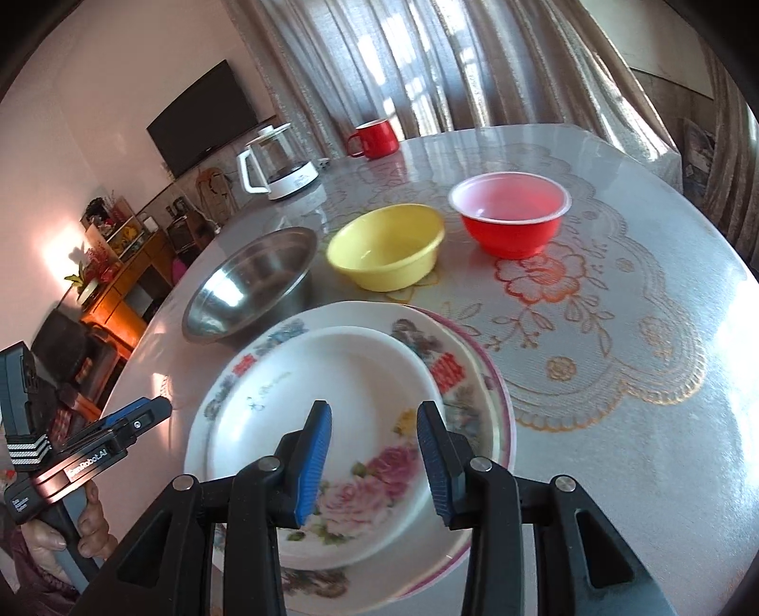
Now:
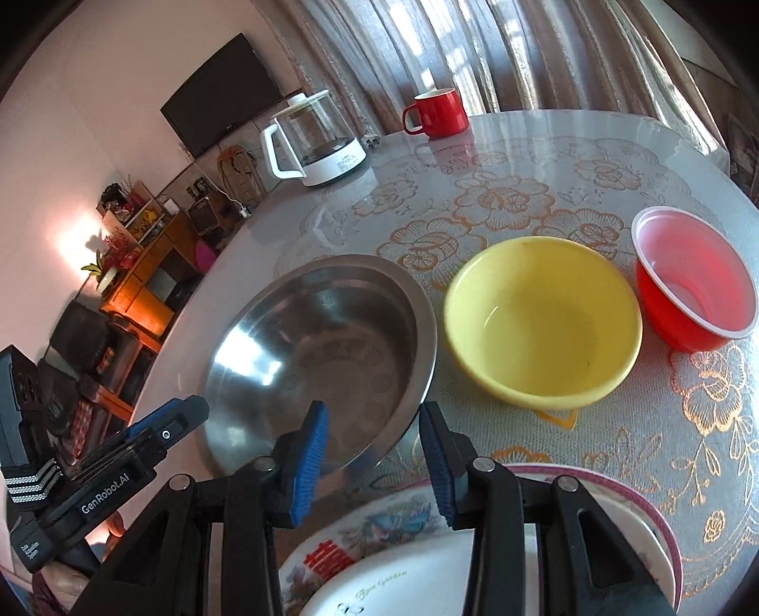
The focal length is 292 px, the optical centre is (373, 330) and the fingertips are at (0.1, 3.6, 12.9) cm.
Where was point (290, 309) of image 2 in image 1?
[250, 264]
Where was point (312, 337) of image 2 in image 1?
[262, 281]
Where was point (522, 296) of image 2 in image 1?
[386, 243]
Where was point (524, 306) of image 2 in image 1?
[388, 249]
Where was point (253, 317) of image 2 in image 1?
[225, 270]
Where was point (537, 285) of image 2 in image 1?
[395, 235]
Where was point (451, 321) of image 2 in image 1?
[332, 251]
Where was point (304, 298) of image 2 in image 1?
[260, 257]
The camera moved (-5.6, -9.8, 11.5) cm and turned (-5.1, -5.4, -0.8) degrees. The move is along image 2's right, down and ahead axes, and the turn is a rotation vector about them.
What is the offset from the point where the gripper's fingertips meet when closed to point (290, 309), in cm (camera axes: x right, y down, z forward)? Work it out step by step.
In image 1: (250, 264)
Lens distortion: too large to triangulate
Estimated depth: about 22.0 cm
Right of the camera: about -6.4 cm
Down from the camera: about -1.7 cm
Offset = (right, down, depth) - fingertips = (-6.4, -1.7, 22.0) - (0.1, 3.6, 12.9) = (-6.5, -5.3, 9.1) cm
Between the fingers? no
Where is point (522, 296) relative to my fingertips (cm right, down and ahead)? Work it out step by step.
In image 1: (386, 243)
Lens distortion: too large to triangulate
Estimated depth: about 17.5 cm
Right of the camera: about 9.9 cm
Down from the camera: about -2.3 cm
Offset = (right, down, depth) - fingertips = (9.9, -2.3, 17.5) - (0.1, 3.6, 12.9) = (9.8, -5.9, 4.6) cm
Between the fingers? no
